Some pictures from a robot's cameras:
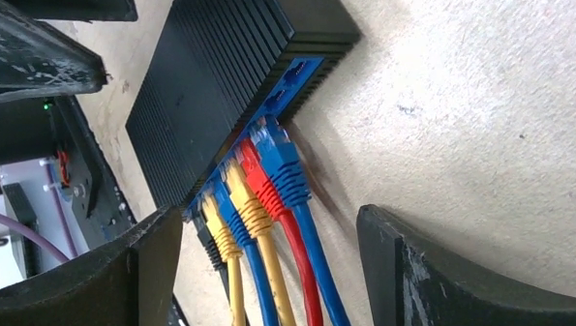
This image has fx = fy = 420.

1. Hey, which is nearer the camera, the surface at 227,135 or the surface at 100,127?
The surface at 227,135
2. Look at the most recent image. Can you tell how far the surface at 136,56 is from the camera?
Around 27.2 cm
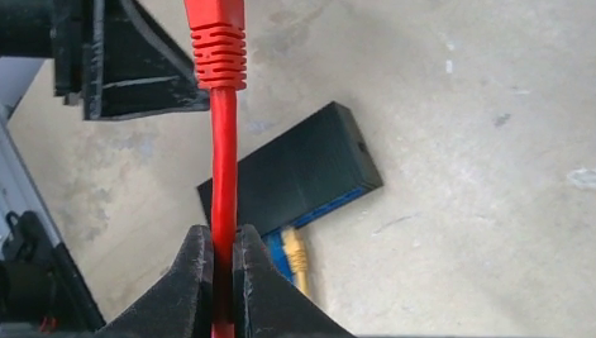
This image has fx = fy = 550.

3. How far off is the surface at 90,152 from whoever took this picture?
Around 57.9 cm
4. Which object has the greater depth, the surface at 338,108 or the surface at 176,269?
The surface at 338,108
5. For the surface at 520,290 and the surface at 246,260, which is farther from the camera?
The surface at 520,290
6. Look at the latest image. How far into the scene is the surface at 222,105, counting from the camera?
Around 12.3 cm
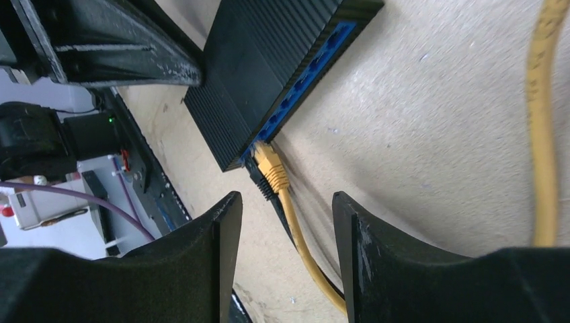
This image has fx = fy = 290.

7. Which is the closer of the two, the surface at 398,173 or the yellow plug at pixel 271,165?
The surface at 398,173
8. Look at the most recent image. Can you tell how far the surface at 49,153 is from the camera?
Around 34.8 cm
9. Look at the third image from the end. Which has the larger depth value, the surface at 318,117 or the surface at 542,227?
The surface at 318,117
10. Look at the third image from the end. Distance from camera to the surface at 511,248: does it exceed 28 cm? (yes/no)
No
